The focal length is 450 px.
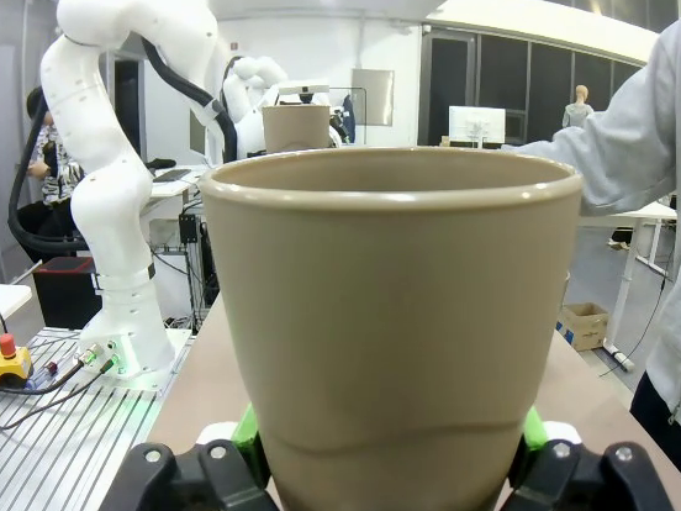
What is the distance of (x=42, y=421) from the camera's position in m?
0.639

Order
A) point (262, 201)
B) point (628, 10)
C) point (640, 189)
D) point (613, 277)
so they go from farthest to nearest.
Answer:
point (628, 10) > point (613, 277) > point (640, 189) > point (262, 201)

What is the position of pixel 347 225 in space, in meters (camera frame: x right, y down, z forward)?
(0.001, -0.004, 0.061)

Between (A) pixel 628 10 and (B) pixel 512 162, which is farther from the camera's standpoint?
(A) pixel 628 10

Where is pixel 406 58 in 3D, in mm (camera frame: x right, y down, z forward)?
(823, -2514, 5252)

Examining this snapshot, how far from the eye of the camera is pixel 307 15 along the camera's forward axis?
5079 millimetres

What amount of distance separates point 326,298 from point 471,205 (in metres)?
0.025

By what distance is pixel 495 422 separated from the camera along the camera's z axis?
8.0cm

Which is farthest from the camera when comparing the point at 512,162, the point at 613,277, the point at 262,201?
the point at 613,277

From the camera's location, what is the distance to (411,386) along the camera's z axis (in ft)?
0.234

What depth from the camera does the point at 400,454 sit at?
7.8 centimetres

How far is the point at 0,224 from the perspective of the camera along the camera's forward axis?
10.204 ft

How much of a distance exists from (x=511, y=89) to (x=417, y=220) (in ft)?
20.206

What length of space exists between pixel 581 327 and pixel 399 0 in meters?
4.155

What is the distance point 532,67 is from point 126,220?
5.944 metres

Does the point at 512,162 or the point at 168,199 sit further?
the point at 168,199

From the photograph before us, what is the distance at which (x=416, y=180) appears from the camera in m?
0.120

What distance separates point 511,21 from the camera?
4960mm

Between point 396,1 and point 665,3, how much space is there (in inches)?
151.20

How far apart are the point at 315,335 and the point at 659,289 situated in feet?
13.169

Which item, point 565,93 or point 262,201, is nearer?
point 262,201

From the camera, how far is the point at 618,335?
2.395 m

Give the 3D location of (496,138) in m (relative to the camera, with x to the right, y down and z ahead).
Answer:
(1.835, -1.387, 4.913)
